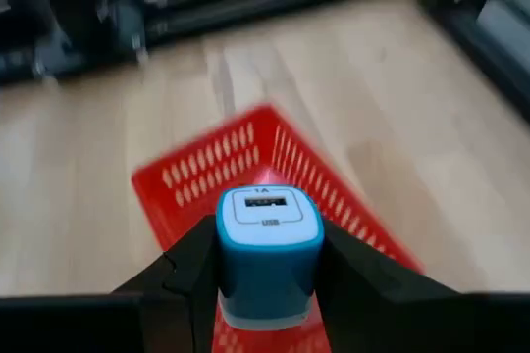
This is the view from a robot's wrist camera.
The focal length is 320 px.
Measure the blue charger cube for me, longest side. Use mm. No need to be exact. 43 mm.
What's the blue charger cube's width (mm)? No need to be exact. 25 mm.
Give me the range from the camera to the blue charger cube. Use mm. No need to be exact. 80 mm.
